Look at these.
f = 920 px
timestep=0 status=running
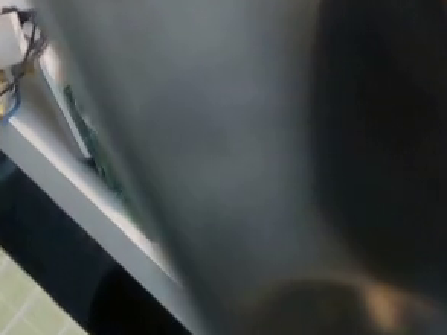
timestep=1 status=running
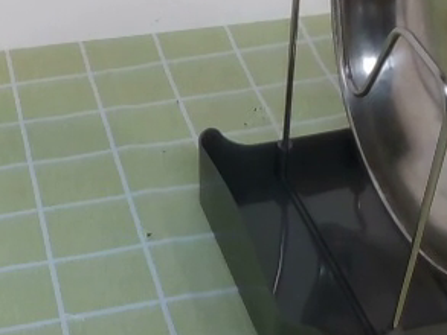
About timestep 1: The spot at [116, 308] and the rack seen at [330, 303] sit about 105 mm from each other.
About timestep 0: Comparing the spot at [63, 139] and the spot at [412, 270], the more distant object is the spot at [63, 139].
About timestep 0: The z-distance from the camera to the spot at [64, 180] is 937 mm.
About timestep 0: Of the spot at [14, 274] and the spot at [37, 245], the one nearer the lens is the spot at [14, 274].
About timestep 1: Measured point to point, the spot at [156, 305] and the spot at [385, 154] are 141 mm apart.
